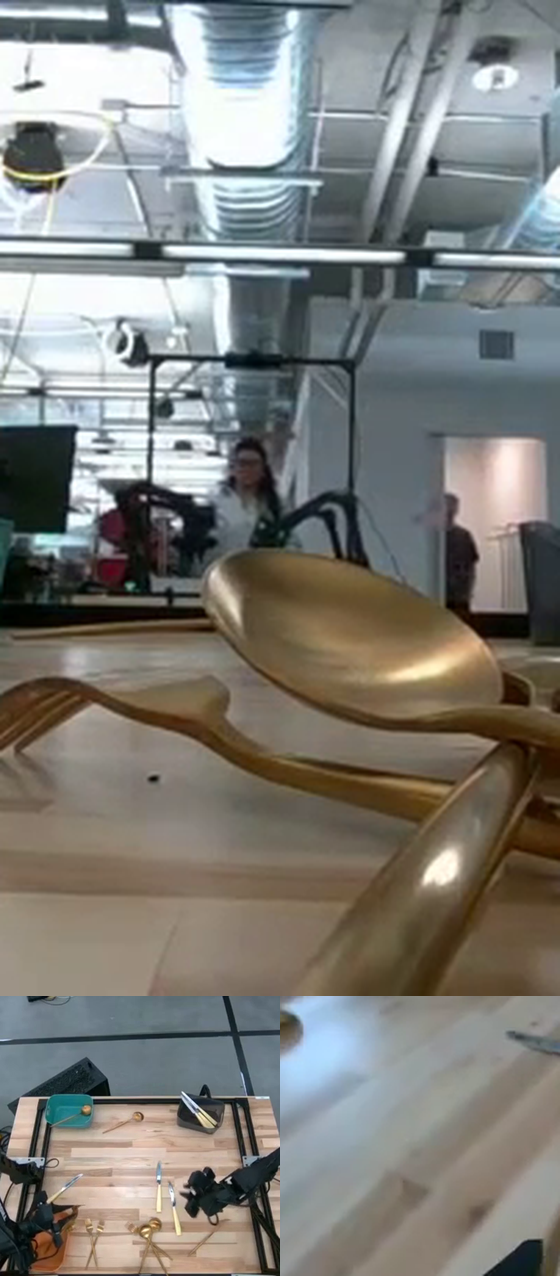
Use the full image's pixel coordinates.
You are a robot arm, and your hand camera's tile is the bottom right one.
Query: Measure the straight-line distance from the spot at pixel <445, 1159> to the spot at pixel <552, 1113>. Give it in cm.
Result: 9 centimeters
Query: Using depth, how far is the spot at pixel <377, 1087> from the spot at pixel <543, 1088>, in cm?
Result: 14 centimeters
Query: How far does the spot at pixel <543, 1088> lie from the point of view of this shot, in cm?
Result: 41 centimeters
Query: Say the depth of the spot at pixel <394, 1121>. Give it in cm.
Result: 41 centimeters
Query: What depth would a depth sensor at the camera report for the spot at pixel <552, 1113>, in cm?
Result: 39 centimeters
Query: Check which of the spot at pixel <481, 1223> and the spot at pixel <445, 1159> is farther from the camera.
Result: The spot at pixel <445, 1159>
